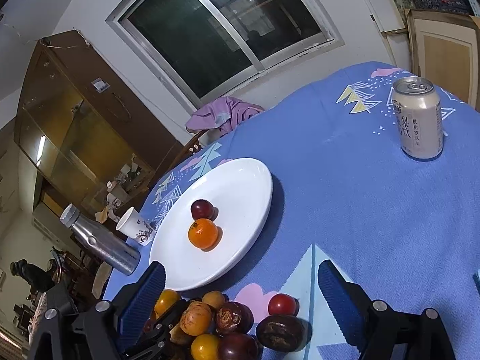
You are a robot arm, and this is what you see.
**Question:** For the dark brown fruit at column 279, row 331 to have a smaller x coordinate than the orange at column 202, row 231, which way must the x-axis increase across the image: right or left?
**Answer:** left

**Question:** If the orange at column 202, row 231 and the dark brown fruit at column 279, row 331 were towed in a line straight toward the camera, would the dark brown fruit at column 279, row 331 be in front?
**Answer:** yes

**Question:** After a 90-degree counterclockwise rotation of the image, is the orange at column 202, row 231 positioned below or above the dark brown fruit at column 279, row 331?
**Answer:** below

